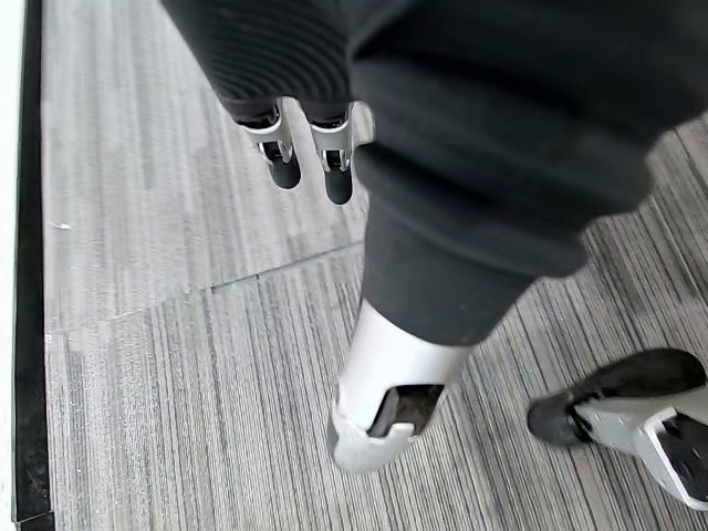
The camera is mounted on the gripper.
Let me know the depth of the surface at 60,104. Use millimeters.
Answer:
713
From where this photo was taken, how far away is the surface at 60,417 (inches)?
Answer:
22.1
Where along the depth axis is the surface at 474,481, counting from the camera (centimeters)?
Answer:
40.7
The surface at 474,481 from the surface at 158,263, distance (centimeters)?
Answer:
56.4
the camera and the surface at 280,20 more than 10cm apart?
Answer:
no
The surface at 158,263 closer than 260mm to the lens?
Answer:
no
